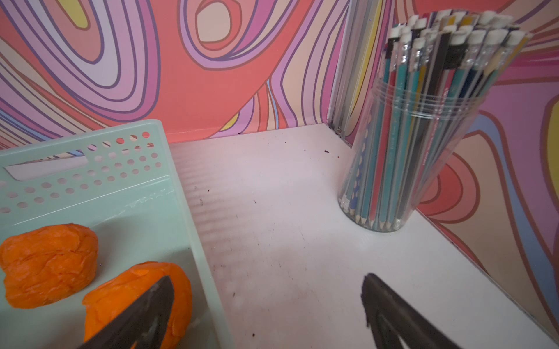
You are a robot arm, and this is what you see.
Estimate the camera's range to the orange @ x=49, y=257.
15.6 cm
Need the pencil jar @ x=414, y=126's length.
14.3 cm
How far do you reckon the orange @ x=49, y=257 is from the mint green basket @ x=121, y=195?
12.3 cm
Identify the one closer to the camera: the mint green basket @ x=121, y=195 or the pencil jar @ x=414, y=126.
The pencil jar
